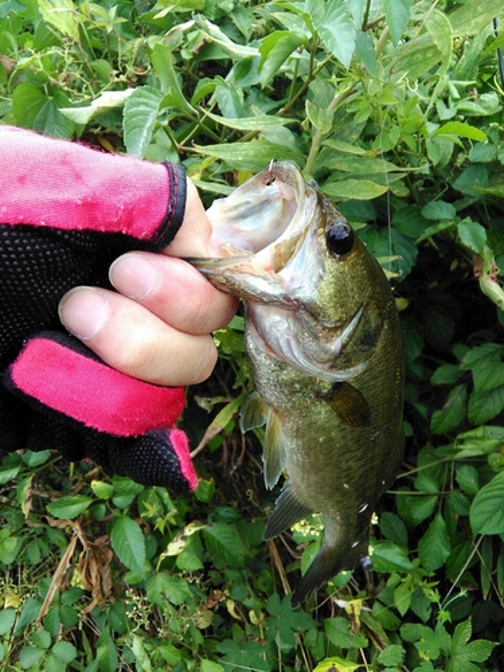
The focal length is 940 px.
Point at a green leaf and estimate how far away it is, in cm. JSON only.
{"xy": [252, 153], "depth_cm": 34.9}
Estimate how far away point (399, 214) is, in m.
0.393
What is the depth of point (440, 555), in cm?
42.2
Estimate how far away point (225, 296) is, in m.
0.301
